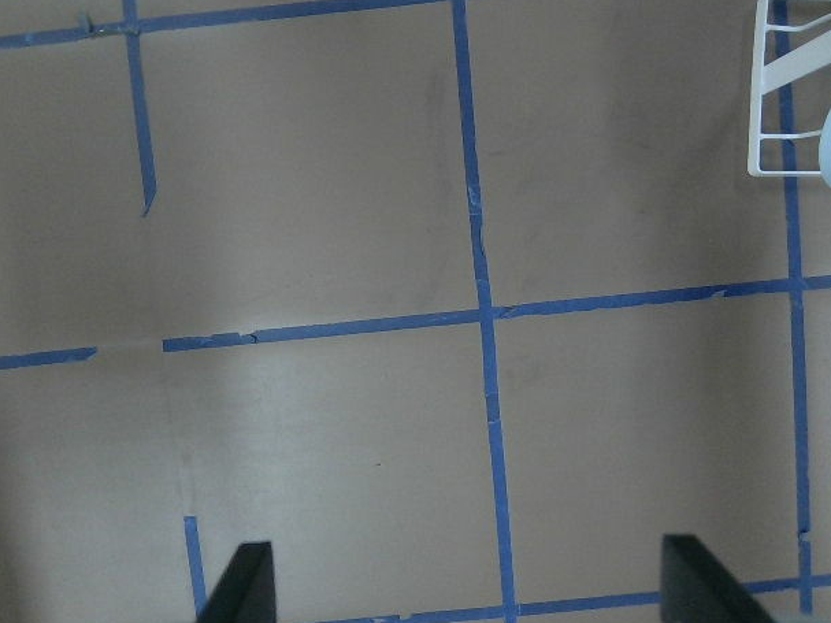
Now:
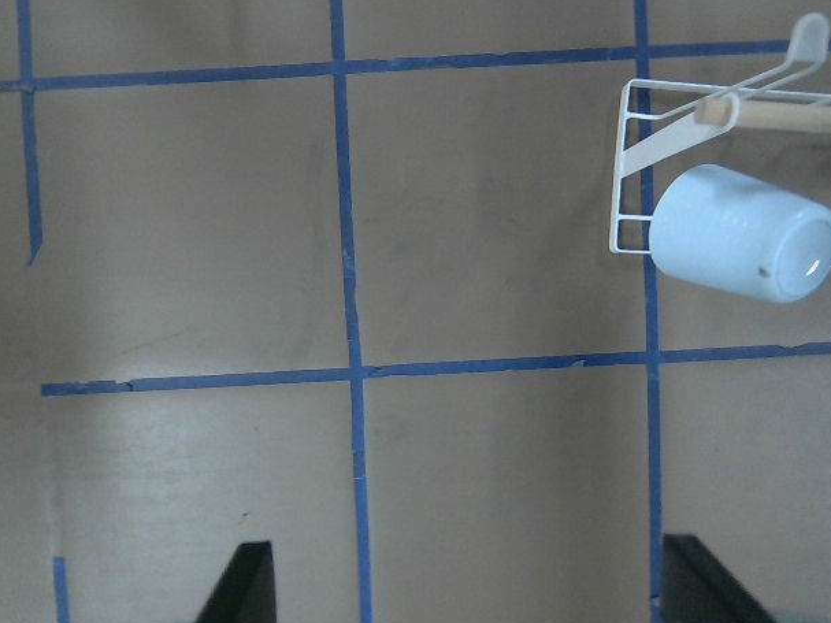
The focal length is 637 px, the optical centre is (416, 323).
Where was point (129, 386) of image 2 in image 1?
[253, 338]
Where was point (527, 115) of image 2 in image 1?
[658, 33]
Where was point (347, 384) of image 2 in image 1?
[477, 326]
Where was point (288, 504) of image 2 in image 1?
[420, 452]
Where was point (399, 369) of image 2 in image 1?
[530, 308]
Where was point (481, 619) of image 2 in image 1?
[622, 562]
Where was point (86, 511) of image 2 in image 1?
[215, 468]
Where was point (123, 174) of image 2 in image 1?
[237, 117]
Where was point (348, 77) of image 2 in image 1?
[467, 2]
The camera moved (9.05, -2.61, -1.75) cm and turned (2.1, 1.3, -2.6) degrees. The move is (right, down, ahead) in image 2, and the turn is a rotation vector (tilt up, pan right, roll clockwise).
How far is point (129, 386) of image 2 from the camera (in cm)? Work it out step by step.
In image 1: (253, 338)
Lens distortion: small
With the camera's turn undone = (253, 338) rotated by (-2.1, -1.3, 2.6) degrees = (236, 354)
Shift in x = 236 - 129 = 107 px
Pixels from centre = 236 - 416 = -180 px
Depth = (focal length * move right - pixels from centre * move ahead) / shift = (637 * 9.05 - (-180) * (-1.75)) / 107 = (5764.85 - 315) / 107 = 5449.85 / 107 = 50.9 cm
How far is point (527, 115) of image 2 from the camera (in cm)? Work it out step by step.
In image 1: (658, 33)
Lens distortion: small
With the camera's turn undone = (658, 33) rotated by (-2.1, -1.3, 2.6) degrees = (650, 74)
Shift in x = 650 - 527 = 123 px
Pixels from centre = 650 - 416 = 234 px
Depth = (focal length * move right - pixels from centre * move ahead) / shift = (637 * 9.05 - 234 * (-1.75)) / 123 = (5764.85 - (-409.5)) / 123 = 6174.35 / 123 = 50.2 cm
